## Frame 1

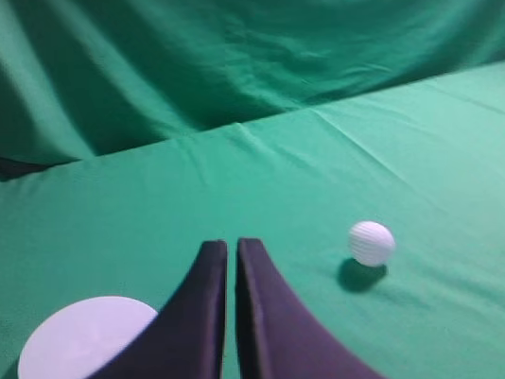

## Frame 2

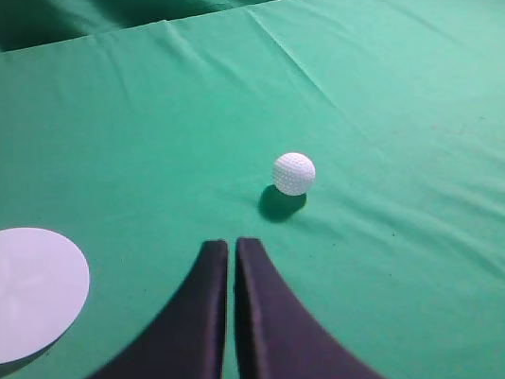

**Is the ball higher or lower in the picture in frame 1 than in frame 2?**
lower

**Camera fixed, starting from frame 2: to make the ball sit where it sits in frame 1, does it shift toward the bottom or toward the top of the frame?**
toward the bottom

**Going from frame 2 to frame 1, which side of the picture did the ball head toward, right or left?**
right

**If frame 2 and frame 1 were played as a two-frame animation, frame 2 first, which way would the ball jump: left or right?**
right

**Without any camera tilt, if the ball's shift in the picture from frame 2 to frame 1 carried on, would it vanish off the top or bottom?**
bottom

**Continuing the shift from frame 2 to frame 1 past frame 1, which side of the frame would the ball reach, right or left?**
right

